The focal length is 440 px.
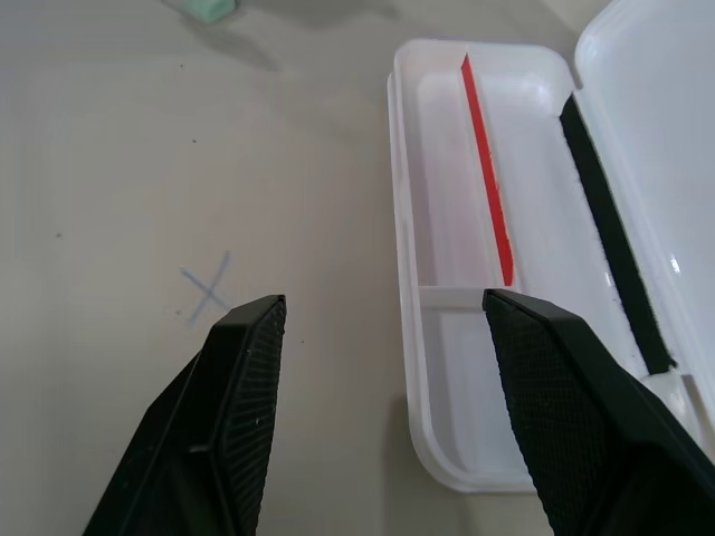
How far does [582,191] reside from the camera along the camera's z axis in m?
0.209

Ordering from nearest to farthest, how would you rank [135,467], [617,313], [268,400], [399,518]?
[135,467] < [268,400] < [399,518] < [617,313]

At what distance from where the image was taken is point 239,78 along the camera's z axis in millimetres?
228

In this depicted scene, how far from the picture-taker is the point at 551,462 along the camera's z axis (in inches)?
2.83

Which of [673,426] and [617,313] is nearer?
[673,426]

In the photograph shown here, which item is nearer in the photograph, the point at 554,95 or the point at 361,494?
the point at 361,494

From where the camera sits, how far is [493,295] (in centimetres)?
10.1

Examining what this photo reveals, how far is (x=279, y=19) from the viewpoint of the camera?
0.833ft

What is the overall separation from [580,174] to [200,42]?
8.27 inches

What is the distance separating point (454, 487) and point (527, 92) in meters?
0.205

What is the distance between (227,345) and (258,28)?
0.233 metres

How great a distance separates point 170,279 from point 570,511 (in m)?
0.151

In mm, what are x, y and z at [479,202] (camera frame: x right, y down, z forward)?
(59, -30, 201)

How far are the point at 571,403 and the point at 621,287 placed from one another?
5.65 inches

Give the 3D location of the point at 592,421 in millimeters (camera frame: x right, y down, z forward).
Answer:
(34, 21, 61)

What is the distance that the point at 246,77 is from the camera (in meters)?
0.228

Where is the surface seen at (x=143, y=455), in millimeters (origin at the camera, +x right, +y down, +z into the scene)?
(-28, 25, 59)

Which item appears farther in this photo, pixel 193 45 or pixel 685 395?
pixel 193 45

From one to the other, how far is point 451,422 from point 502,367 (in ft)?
0.209

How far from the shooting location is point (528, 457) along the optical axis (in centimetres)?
8.1

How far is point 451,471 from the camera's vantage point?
0.435ft

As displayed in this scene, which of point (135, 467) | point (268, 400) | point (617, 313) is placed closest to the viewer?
point (135, 467)

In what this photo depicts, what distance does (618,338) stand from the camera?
0.577 feet
